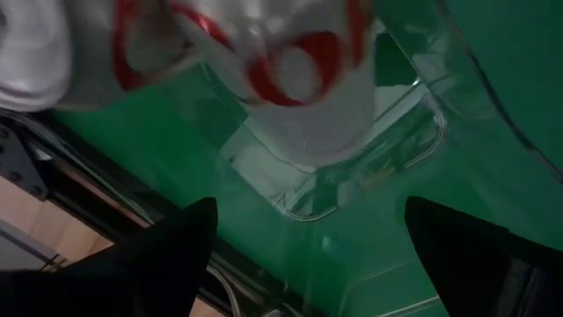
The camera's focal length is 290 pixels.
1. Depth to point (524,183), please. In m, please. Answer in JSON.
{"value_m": 0.214}
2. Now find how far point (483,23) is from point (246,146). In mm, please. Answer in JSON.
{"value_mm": 182}
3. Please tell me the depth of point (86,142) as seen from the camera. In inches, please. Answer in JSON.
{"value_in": 10.5}
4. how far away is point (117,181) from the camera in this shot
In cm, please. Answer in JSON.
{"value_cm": 27.6}
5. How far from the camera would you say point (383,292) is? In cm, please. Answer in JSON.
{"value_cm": 29.7}
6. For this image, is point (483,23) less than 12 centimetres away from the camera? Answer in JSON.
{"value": false}
